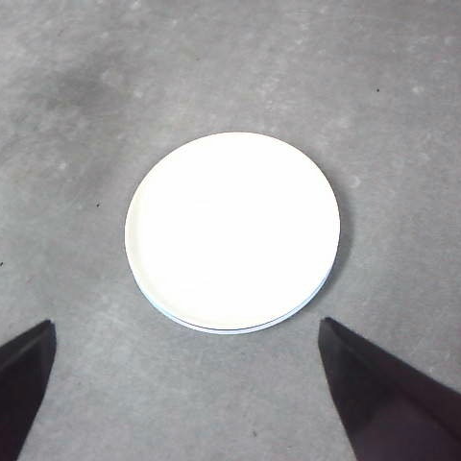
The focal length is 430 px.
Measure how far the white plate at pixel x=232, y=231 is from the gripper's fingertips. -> 316 mm
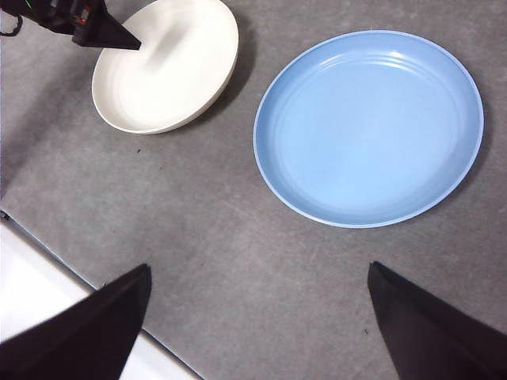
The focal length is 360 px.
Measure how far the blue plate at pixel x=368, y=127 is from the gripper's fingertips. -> 256 mm
